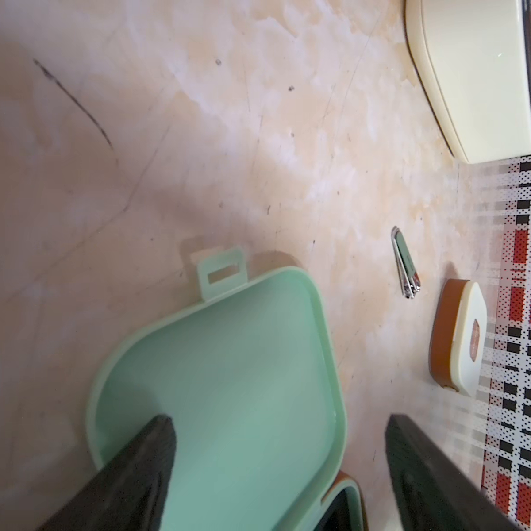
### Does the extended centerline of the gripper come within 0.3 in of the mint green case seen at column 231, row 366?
Nope

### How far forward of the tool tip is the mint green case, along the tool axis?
1.0 in along the approach axis.

